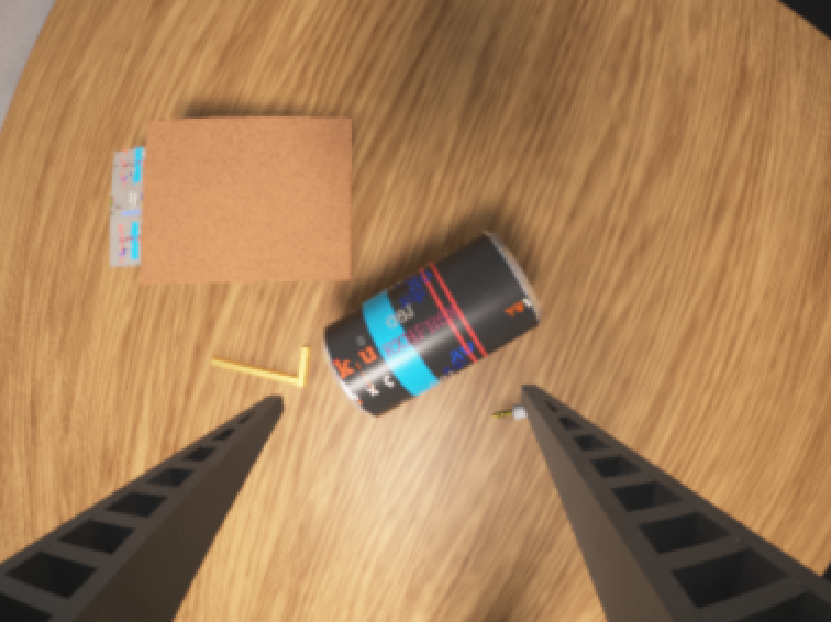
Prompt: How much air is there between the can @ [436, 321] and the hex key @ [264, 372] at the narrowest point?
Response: 25 mm

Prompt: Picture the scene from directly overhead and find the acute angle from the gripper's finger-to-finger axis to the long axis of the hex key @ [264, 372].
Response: 13 deg

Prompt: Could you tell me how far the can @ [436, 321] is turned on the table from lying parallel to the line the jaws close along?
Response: 28 deg

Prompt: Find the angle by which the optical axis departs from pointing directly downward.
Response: 7 deg

